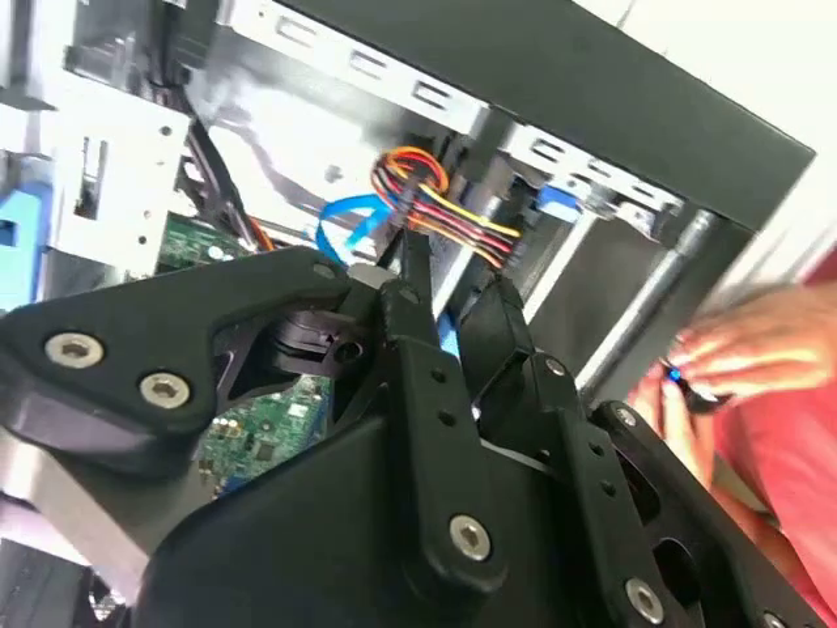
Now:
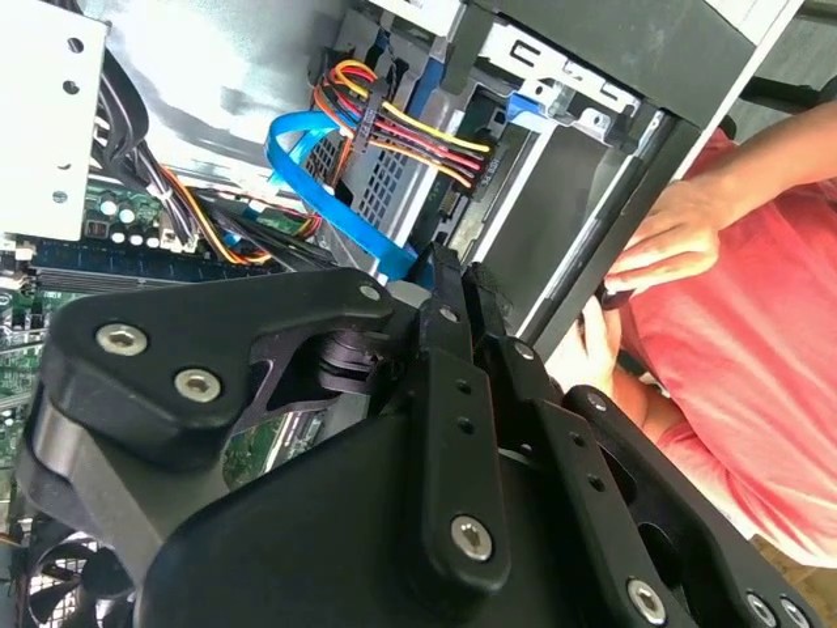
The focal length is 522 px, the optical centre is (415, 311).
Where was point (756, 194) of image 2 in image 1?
out of view
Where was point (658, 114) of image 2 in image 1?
[702, 213]
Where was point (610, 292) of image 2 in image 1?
[698, 393]
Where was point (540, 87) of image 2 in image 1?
[572, 180]
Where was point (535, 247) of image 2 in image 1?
[580, 332]
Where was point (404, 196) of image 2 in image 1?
[444, 271]
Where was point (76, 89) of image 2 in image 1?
[162, 162]
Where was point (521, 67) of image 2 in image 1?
[543, 162]
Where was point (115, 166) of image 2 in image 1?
[214, 219]
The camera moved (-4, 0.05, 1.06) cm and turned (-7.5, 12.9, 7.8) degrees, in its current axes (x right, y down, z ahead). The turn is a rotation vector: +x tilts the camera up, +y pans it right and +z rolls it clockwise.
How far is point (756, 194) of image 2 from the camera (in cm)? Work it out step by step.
Match in image 1: out of view, so can't triangulate
Depth ≈ 54.2 cm
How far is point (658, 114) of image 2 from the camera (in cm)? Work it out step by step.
Match in image 1: (702, 213)
Lens distortion: small
Corrected for the turn = (702, 213) rotated by (7.5, -12.9, -7.8) degrees = (552, 123)
Shift in x = 552 − 658 = -106 px
Pixels from centre = 552 − 415 = 137 px
Depth = (focal length × move right − pixels from centre × move ahead) / shift = (522 × (-4) − 137 × 1.06) / (-106) = (-2088 − 145.22) / (-106) = -2233.22 / (-106) = 21.1 cm
